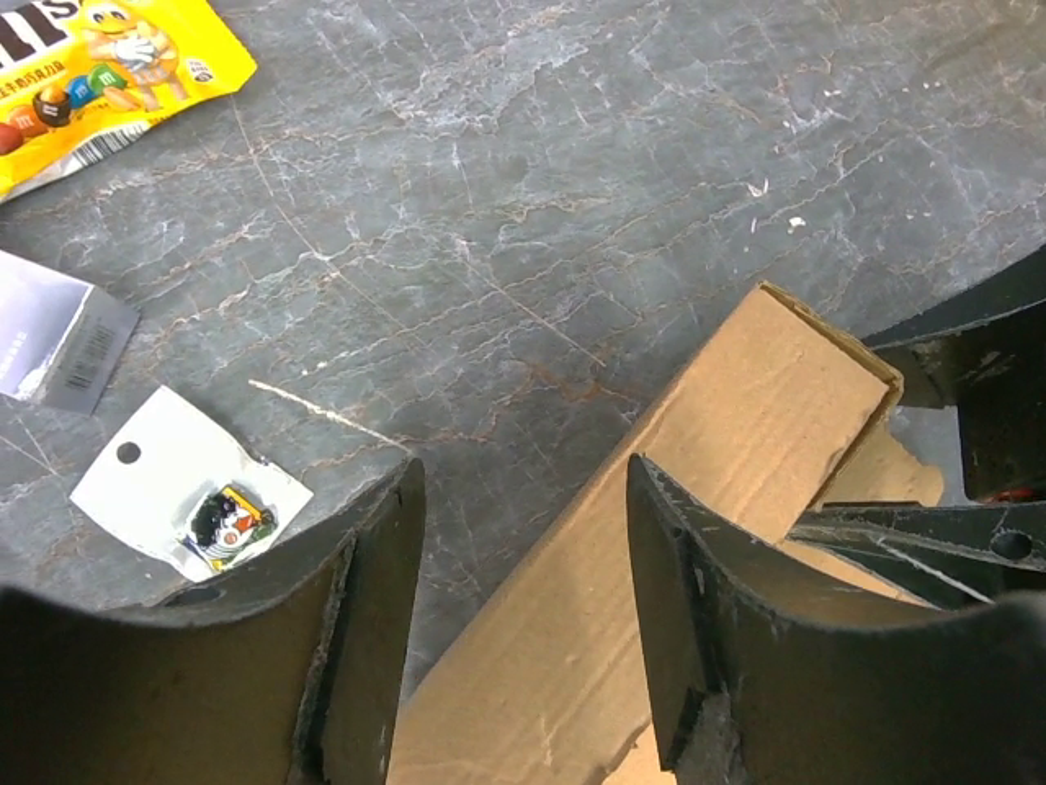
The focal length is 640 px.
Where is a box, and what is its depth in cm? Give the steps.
Location: (67, 331)
Edges: (26, 399), (71, 278)
Apparent span = √((71 − 26)² + (399 − 278)²) = 129 px
Actual span ≈ 4.1 cm
Distance from the camera = focal length × actual span ÷ apparent span = 640 × 4.1 ÷ 129 = 20.3 cm
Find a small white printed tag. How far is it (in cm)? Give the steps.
Location: (172, 486)
Edges: (148, 555), (231, 439)
Apparent span = √((231 − 148)² + (555 − 439)²) = 143 px
Actual span ≈ 4.8 cm
Distance from the camera = focal length × actual span ÷ apparent span = 640 × 4.8 ÷ 143 = 21.5 cm
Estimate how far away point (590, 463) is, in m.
0.269
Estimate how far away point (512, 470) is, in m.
0.263
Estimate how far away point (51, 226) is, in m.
0.245
